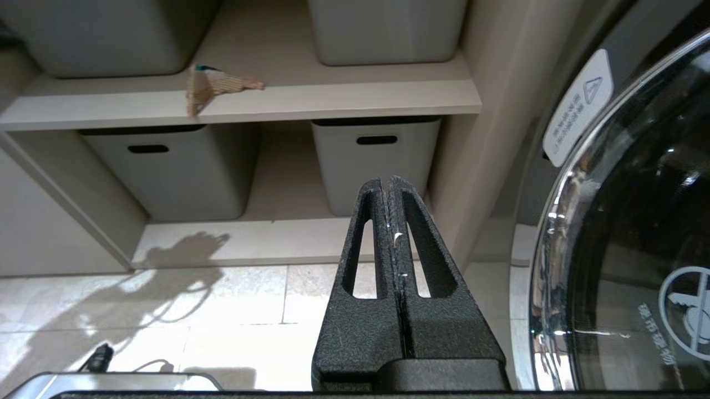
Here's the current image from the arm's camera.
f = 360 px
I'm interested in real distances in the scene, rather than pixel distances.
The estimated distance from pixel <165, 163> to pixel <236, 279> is 0.298 m.
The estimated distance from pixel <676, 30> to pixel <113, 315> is 0.984 m.
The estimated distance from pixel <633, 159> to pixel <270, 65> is 0.521 m.
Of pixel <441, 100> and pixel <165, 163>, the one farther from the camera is pixel <165, 163>.
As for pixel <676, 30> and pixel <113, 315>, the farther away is pixel <113, 315>.
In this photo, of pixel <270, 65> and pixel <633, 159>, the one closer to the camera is pixel <633, 159>.
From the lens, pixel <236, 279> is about 0.825 m away.
